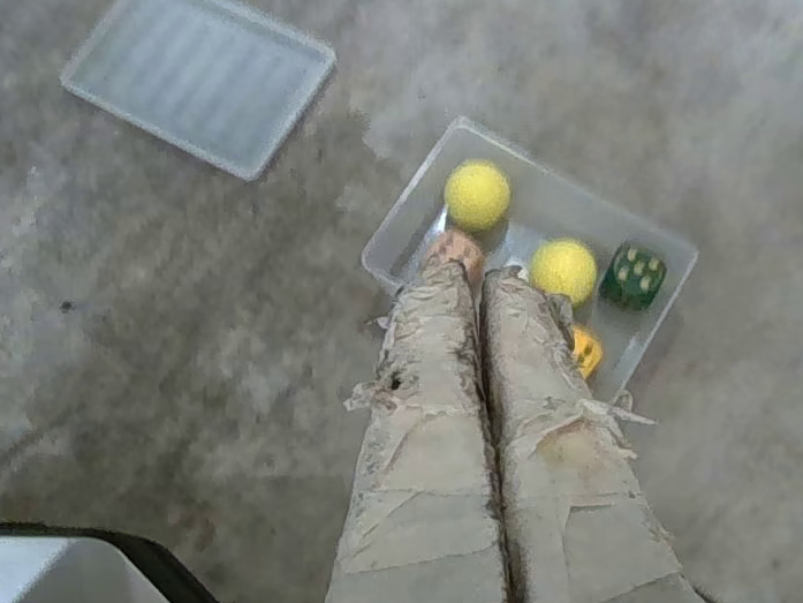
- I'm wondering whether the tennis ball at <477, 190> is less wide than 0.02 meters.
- no
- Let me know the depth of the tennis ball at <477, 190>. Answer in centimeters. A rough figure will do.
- That's 70 centimeters.
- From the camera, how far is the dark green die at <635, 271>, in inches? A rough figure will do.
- Looks like 27 inches.
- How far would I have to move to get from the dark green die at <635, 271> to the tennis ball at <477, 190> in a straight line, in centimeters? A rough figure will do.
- Best guess: 17 centimeters.
